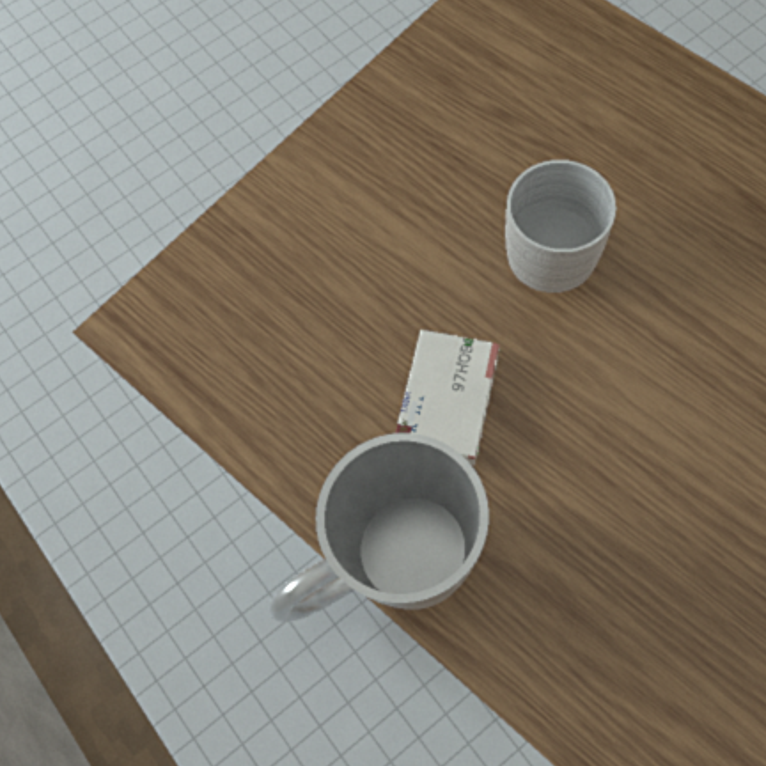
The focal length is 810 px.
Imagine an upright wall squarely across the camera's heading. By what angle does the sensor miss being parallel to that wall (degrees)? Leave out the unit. 67
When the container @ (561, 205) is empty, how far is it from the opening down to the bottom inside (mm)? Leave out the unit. 40
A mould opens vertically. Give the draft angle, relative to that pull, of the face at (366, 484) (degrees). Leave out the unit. 5
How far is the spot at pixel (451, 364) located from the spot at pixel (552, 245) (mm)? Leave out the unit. 98
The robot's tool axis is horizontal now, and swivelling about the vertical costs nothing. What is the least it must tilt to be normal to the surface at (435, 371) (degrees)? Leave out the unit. 90
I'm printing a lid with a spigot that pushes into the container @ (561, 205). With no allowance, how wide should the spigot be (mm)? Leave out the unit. 55
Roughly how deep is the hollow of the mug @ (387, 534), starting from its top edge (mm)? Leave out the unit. 78
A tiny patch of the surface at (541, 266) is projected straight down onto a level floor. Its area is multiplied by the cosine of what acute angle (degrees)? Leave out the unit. 88
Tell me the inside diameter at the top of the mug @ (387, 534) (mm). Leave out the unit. 66
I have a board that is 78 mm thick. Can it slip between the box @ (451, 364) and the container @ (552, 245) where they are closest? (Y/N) N
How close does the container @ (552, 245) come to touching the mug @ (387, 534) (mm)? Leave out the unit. 130
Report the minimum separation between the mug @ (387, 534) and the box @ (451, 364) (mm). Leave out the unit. 20
